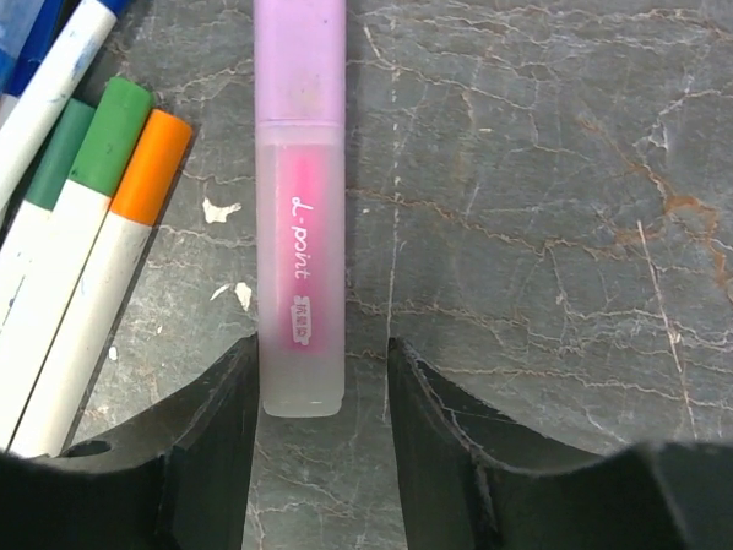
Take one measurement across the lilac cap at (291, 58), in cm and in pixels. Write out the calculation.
Physical size ≈ 2.3 cm
Opposite edges: (255, 58), (345, 58)
Size in pixels = 345 − 255 = 90 px
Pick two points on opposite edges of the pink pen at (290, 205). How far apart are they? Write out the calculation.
Physical size ≈ 2.3 cm
Opposite edges: (256, 205), (343, 205)
Size in pixels = 343 − 256 = 87 px
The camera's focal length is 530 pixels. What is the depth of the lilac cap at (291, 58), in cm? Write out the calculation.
Distance from the camera = focal length × physical size ÷ size in pixels = 530 × 2.3 ÷ 90 = 13.5 cm
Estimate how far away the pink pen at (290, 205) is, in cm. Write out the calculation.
Distance from the camera = focal length × physical size ÷ size in pixels = 530 × 2.3 ÷ 87 = 14.0 cm
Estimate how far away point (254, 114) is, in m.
0.151
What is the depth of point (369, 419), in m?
0.156
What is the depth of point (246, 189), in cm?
15.2
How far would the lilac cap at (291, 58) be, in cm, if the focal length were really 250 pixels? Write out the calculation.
Distance from the camera = focal length × physical size ÷ size in pixels = 250 × 2.3 ÷ 90 = 6.4 cm
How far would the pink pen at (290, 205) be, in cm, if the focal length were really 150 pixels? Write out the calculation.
Distance from the camera = focal length × physical size ÷ size in pixels = 150 × 2.3 ÷ 87 = 4.0 cm
